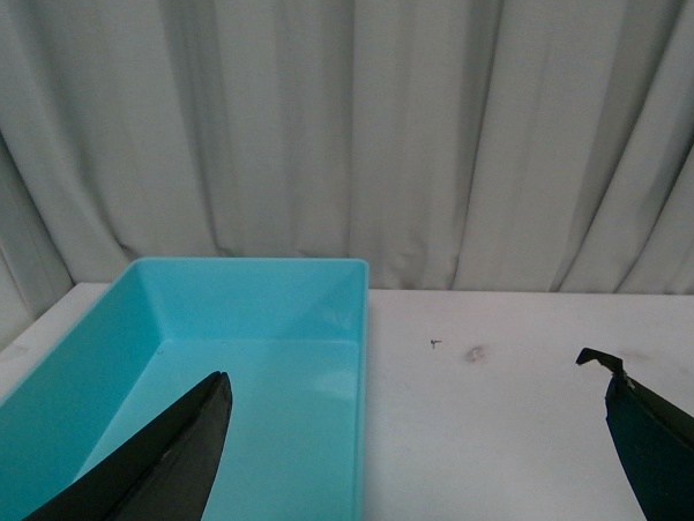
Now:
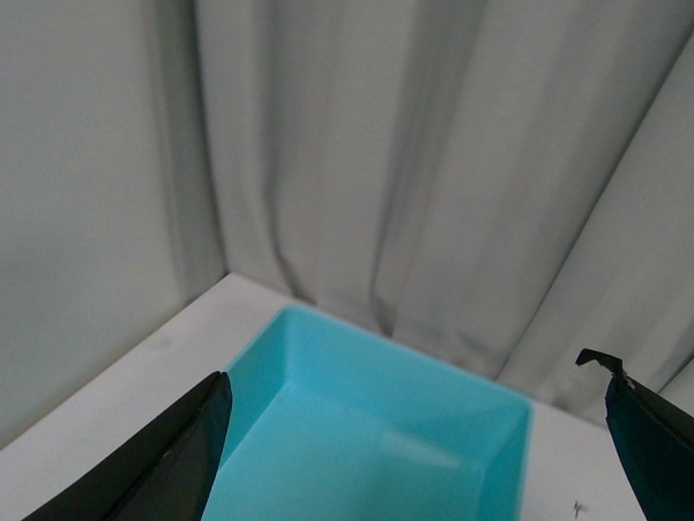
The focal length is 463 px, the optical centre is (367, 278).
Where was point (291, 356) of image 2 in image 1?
[156, 311]
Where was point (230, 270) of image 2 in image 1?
[78, 281]
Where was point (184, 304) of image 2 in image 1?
[34, 316]
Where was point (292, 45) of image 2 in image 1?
[59, 26]
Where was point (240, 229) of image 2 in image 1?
[72, 228]
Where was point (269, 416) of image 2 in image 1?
[152, 370]
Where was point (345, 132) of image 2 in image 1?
[136, 92]
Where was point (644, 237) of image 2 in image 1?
[396, 106]
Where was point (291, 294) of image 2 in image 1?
hidden
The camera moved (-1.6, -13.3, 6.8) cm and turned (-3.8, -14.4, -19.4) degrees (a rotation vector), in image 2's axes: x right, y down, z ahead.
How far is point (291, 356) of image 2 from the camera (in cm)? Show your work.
Same point in image 1: (156, 311)
Lens distortion: small
Without the rotation = (156, 311) rotated by (3.8, 14.4, 19.4) degrees = (288, 231)
Parallax in y = 231 - 356 = -125 px
Pixels from centre = 231 - 278 = -47 px
Depth = (focal length × move down - pixels from centre × move ahead) / parallax = (463 × (-13.3) - (-47) × 6.8) / (-125) = (-6157.9 - (-319.6)) / (-125) = -5838.3 / (-125) = 46.7 cm
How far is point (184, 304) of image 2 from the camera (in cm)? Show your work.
Same point in image 1: (34, 316)
Lens distortion: small
Without the rotation = (34, 316) rotated by (3.8, 14.4, 19.4) degrees = (194, 202)
Parallax in y = 202 - 304 = -102 px
Pixels from centre = 202 - 278 = -76 px
Depth = (focal length × move down - pixels from centre × move ahead) / parallax = (463 × (-13.3) - (-76) × 6.8) / (-102) = (-6157.9 - (-516.8)) / (-102) = -5641.1 / (-102) = 55.3 cm
